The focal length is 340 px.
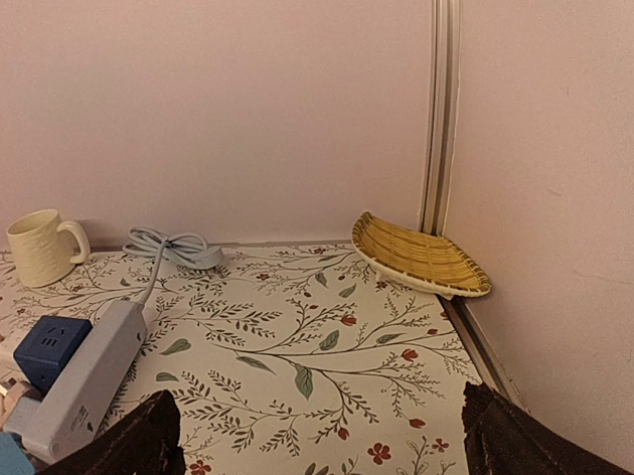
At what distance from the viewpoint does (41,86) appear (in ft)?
1.252

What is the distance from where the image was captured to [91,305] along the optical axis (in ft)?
1.156

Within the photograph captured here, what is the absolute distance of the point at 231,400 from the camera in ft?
0.828

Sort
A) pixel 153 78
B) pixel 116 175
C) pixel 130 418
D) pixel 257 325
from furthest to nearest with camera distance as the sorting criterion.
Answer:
1. pixel 116 175
2. pixel 153 78
3. pixel 257 325
4. pixel 130 418

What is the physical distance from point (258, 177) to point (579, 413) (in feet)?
1.521

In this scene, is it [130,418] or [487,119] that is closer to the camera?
[130,418]

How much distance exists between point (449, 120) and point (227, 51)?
311 millimetres

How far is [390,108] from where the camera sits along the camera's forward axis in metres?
0.444

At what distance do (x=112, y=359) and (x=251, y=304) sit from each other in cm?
16.4

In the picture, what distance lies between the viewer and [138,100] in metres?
0.413

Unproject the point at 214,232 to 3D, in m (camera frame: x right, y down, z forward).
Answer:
(-0.156, -0.007, 0.511)

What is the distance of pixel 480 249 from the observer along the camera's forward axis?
1.267ft

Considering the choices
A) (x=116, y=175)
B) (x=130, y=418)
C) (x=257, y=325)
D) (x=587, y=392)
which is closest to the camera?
(x=130, y=418)

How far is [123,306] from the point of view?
0.919ft

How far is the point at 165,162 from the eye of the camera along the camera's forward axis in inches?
17.99

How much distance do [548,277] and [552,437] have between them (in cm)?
24.7

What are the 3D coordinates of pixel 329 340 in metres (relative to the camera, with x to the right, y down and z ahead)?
(0.012, 0.098, 0.316)

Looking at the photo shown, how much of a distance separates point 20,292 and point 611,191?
2.195 ft

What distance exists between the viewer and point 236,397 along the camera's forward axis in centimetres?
25.5

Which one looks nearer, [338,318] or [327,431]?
[327,431]

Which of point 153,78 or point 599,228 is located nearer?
point 599,228

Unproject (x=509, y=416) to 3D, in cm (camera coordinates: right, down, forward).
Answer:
(4.9, 4.6, 7.0)

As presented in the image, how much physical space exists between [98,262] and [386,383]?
1.421ft
